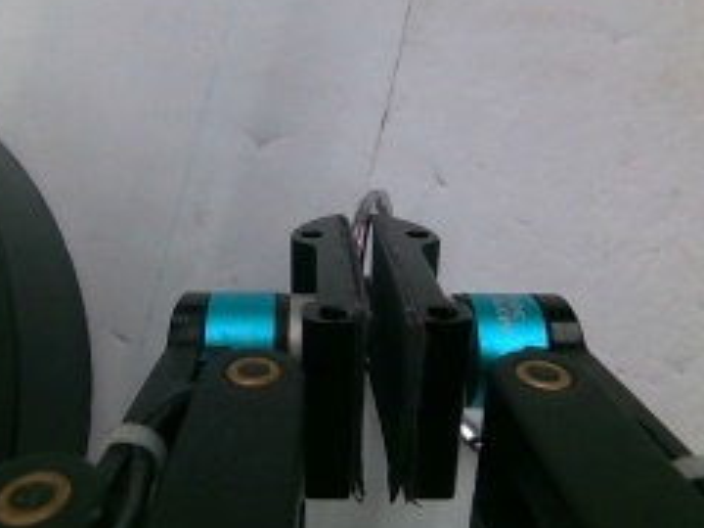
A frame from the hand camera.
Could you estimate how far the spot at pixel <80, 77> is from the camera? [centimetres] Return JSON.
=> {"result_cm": 12.7}
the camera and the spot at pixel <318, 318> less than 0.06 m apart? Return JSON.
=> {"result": false}
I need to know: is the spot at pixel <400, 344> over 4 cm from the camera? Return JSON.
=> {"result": true}
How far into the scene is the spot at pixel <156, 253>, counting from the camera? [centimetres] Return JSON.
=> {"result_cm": 12.4}
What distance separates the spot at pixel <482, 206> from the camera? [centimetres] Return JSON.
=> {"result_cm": 12.8}
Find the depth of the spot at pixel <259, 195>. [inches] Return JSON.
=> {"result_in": 5.0}
